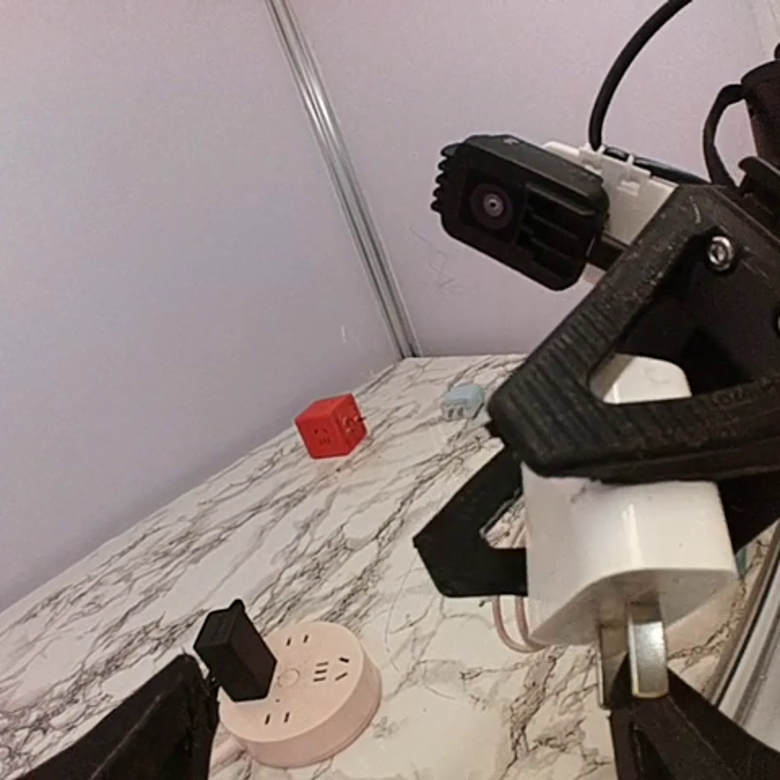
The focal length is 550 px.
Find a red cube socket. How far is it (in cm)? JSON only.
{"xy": [330, 426], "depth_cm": 66.6}
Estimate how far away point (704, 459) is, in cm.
7.5
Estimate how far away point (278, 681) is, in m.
0.30
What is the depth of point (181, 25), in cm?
71.7
